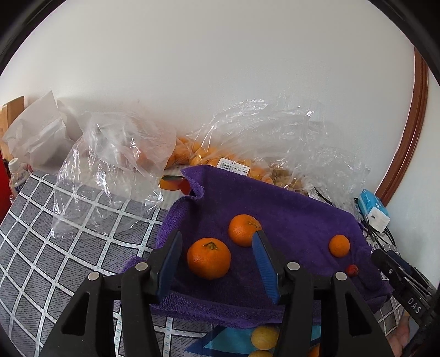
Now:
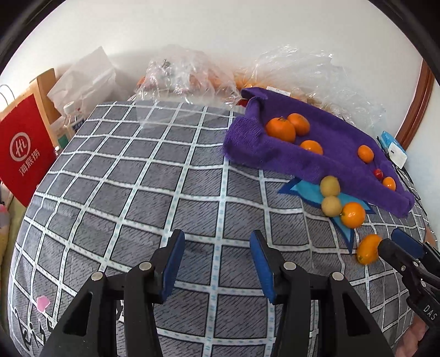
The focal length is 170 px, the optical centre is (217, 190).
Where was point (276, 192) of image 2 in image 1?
[183, 349]
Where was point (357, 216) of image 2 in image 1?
out of view
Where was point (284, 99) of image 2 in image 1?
[237, 182]
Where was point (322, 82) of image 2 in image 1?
[296, 145]
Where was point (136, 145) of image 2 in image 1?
[46, 254]
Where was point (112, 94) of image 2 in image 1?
[58, 150]
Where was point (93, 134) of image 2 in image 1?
[19, 219]
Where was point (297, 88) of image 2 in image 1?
[261, 159]
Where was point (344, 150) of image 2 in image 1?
[310, 250]
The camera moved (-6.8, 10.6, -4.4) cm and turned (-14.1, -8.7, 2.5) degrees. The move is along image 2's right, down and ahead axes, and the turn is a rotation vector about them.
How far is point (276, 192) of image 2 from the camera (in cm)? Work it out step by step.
Same point in image 1: (183, 349)
Lens distortion: too large to triangulate
Estimated depth ≈ 17.0 cm
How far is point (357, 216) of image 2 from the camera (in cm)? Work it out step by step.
Same point in image 1: out of view, so can't triangulate
Estimated depth ≈ 13.8 cm
